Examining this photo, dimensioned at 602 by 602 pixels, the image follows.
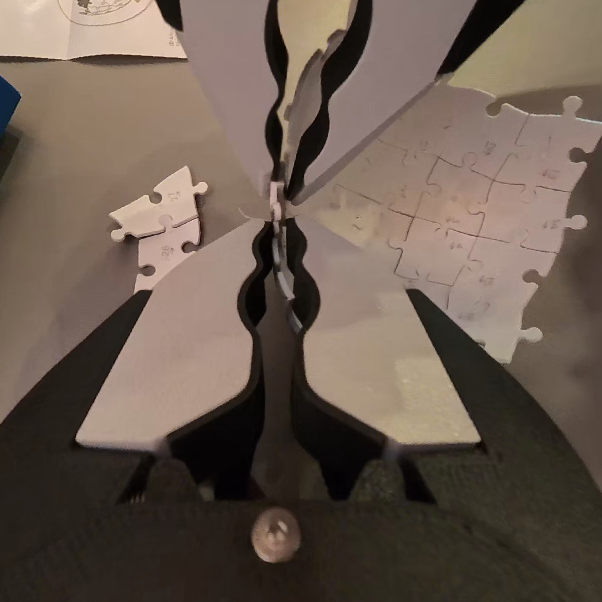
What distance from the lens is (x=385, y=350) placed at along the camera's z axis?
0.266ft

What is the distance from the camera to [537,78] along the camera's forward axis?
0.219 m

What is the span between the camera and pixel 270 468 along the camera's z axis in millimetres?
161

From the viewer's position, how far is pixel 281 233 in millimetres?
132

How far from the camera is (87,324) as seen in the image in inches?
6.31

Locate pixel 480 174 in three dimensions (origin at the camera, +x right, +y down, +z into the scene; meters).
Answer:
(0.072, -0.052, 0.161)

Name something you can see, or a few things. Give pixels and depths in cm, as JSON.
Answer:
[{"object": "table", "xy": [89, 137], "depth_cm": 17.5}, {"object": "assembled white panel", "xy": [475, 221], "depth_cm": 16.6}]

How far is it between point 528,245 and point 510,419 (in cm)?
11.3

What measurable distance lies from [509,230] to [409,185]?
0.043 m

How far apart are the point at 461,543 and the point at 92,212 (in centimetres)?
17.4

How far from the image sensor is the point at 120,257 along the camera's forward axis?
0.549 ft

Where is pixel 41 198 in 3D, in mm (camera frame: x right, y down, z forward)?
(-113, -46, 167)

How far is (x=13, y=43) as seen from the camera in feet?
0.579

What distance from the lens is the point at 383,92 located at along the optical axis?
0.092 metres

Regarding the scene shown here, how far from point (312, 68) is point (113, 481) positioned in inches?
5.04
